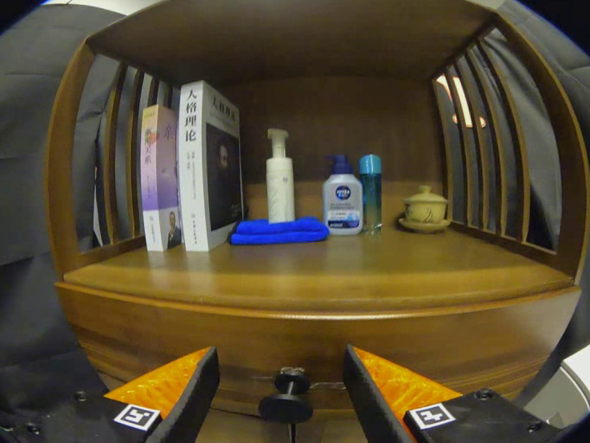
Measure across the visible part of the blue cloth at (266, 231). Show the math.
Real span ≈ 13.0 cm
Edges: (233, 233), (328, 228)
Span in pixels = √((328 − 233)² + (233 − 228)²) = 95 px
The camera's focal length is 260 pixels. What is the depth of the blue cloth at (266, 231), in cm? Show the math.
Depth = focal length × real span ÷ span in pixels = 260 × 13.0 ÷ 95 = 35.6 cm
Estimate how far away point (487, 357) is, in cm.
14.4
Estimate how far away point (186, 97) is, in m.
0.282
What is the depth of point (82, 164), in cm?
63.2
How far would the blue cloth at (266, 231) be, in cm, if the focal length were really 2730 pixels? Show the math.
Depth = focal length × real span ÷ span in pixels = 2730 × 13.0 ÷ 95 = 373.6 cm
